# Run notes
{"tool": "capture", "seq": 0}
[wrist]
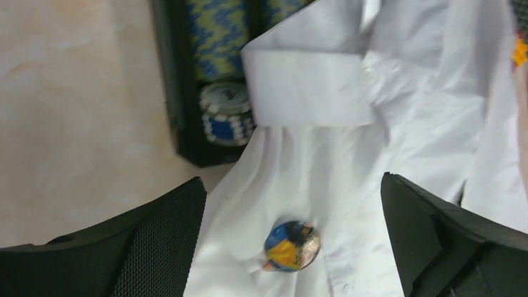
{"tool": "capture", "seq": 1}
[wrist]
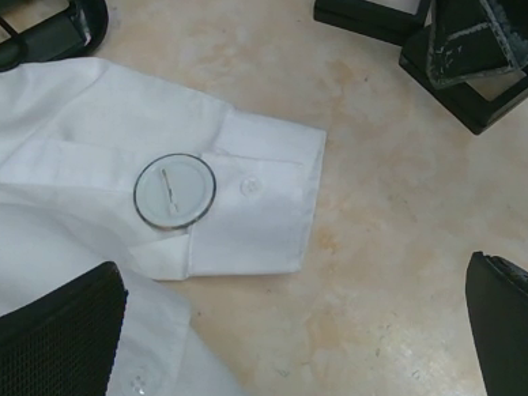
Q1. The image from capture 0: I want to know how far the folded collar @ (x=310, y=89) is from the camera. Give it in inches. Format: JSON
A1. {"estimate_in": 7.7}

